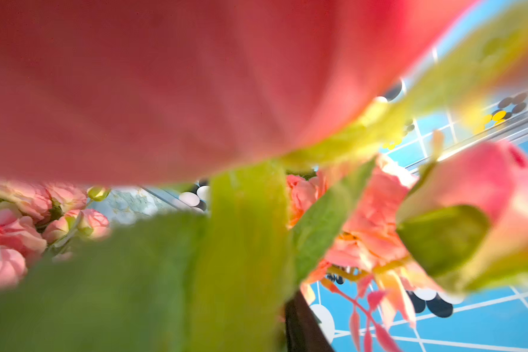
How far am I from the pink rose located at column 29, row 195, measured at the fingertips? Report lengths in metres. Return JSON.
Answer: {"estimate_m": 0.353}
